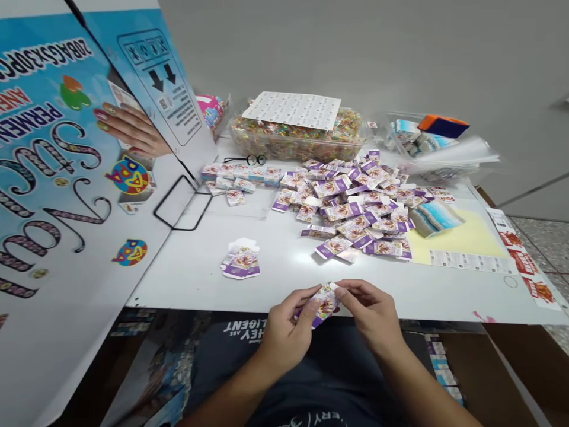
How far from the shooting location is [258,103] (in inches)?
23.44

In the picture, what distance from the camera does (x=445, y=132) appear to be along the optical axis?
60.2 centimetres

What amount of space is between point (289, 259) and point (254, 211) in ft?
0.597

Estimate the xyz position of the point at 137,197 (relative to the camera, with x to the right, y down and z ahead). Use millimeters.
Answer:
(-248, -37, 352)

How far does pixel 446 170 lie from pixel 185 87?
748 millimetres

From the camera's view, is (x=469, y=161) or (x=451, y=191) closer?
(x=469, y=161)

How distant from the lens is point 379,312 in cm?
24.2

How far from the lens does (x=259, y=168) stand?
1.797ft

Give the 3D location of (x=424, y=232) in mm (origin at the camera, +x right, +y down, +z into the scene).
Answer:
(364, 67, 446)

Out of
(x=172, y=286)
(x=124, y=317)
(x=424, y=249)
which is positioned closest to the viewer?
(x=172, y=286)

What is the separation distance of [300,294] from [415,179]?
64.3 cm

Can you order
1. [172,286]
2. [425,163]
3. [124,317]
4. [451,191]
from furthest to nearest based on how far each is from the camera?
[124,317] > [451,191] > [425,163] > [172,286]

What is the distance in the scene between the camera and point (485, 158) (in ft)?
1.448

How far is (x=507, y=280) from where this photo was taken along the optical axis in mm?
386

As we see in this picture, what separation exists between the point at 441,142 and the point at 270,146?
0.587m

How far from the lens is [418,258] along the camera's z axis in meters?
0.410

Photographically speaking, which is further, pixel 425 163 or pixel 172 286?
pixel 425 163

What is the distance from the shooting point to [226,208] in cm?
50.2

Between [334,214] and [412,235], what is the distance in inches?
9.27

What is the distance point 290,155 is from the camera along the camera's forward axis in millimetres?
620

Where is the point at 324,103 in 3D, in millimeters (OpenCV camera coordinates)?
(129, -469, 587)

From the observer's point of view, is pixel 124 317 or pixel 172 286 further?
pixel 124 317

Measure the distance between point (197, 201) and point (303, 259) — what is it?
331 mm
